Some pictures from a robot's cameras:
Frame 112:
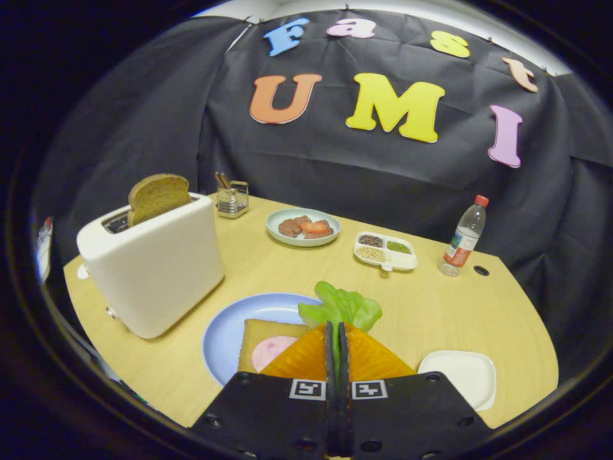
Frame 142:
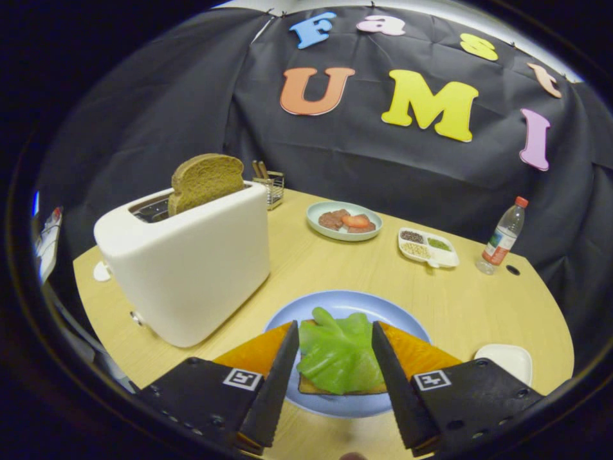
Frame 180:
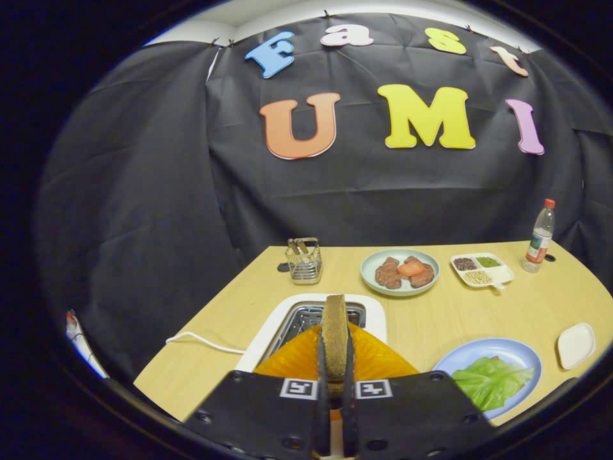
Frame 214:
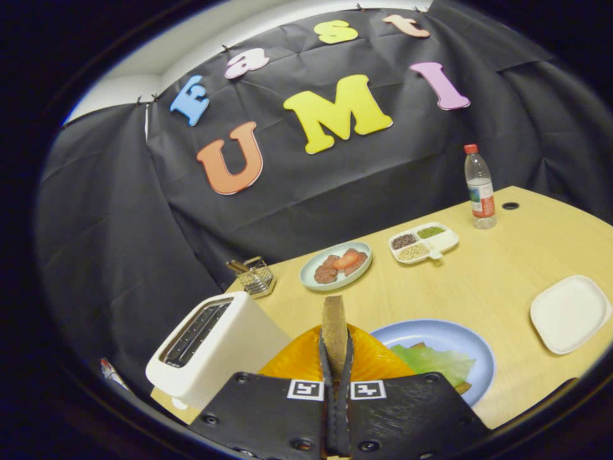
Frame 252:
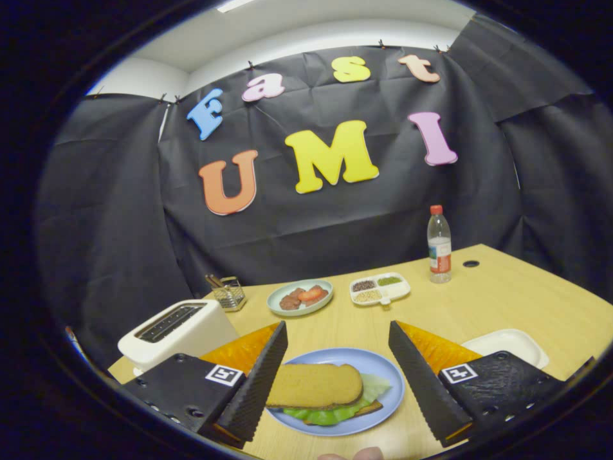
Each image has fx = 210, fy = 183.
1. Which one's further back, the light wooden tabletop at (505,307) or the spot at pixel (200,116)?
the spot at pixel (200,116)
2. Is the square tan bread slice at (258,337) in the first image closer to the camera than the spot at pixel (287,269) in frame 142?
yes
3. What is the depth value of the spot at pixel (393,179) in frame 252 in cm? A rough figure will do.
about 78 cm
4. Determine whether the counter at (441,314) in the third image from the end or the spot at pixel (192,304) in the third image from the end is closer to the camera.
the counter at (441,314) in the third image from the end
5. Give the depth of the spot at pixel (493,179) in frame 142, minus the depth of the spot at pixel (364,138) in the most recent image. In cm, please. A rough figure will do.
-27 cm
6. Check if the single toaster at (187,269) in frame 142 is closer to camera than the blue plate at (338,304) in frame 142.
yes
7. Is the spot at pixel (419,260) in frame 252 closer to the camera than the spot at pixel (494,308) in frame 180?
no
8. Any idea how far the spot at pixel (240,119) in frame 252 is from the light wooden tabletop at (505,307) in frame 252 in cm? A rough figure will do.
about 130 cm
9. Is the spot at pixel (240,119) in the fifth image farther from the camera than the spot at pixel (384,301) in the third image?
yes
